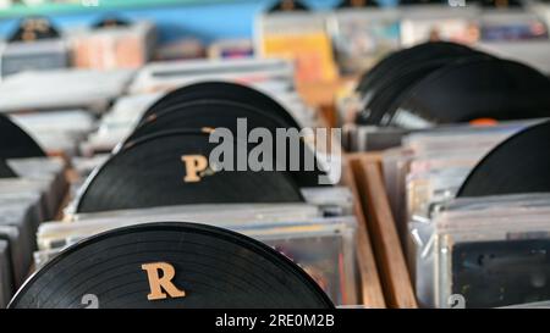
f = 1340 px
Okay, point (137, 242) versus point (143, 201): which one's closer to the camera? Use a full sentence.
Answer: Weighing point (137, 242) against point (143, 201) for camera distance, the nearer is point (137, 242).
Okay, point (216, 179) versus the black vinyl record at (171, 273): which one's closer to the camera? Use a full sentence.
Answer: Weighing point (216, 179) against the black vinyl record at (171, 273) for camera distance, the nearer is the black vinyl record at (171, 273).
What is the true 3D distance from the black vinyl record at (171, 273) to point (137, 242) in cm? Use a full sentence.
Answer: distance from the black vinyl record at (171, 273) to point (137, 242) is roughly 3.5 cm
